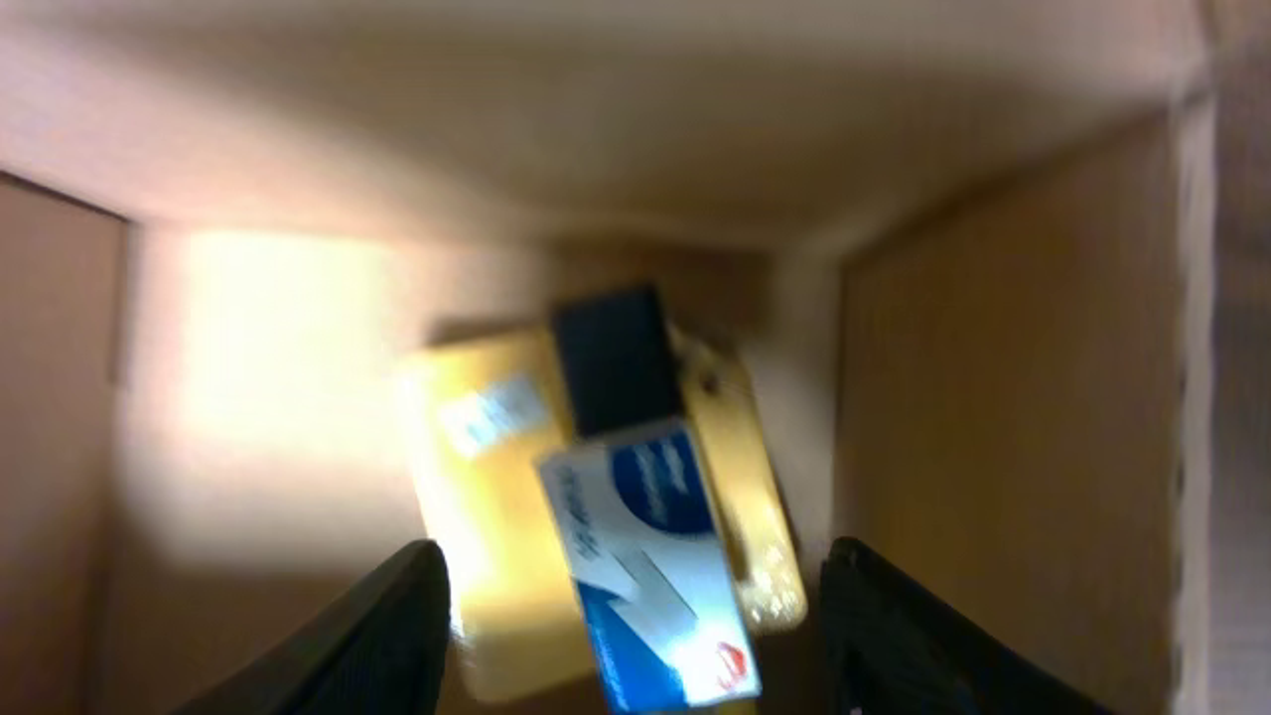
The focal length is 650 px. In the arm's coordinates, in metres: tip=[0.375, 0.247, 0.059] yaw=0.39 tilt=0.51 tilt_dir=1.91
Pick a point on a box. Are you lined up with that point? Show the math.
Box: pixel (628, 495)
Where the gripper would land: (625, 557)
Offset right in the image: about 0.000 m
Offset up in the image: about 0.012 m
Image right, in the arm's axes = (cos(yaw), sin(yaw)) = (cos(0.39), sin(0.39)) = (0.925, 0.380)
Image up, in the arm's axes = (-sin(yaw), cos(yaw)) = (-0.380, 0.925)
Move = offset right * image right + offset up * image up = 0.000 * (0.925, 0.380) + 0.012 * (-0.380, 0.925) = (-0.005, 0.011) m
Target = tip + move = (0.375, 0.247) + (-0.005, 0.011) = (0.370, 0.258) m
Length of the move = sqrt((-0.005)^2 + 0.011^2) = 0.012 m
Lined up (within 0.02 m)? 0.012 < 0.02, so yes
